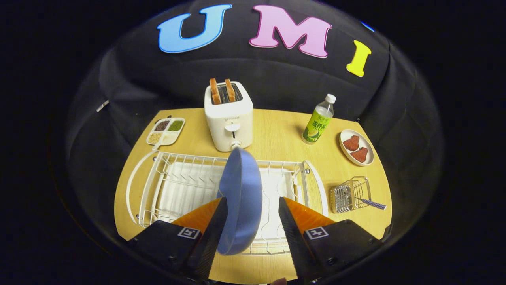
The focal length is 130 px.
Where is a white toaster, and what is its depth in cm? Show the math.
Position in the image: (229, 117)
Endpoints: (205, 115), (253, 115)
Apparent span = 253 - 205 = 48 px
Physical span ≈ 11.7 cm
Distance = focal length × physical span / apparent span = 130 × 11.7 / 48 = 31.7 cm
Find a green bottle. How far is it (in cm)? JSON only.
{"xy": [318, 119], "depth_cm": 36.7}
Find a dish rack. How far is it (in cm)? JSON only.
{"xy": [174, 186], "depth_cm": 29.7}
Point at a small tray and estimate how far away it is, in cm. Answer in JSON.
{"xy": [166, 131], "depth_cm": 41.8}
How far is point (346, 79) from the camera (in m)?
0.48
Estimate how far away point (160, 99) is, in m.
0.50
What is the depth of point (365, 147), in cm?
45.4
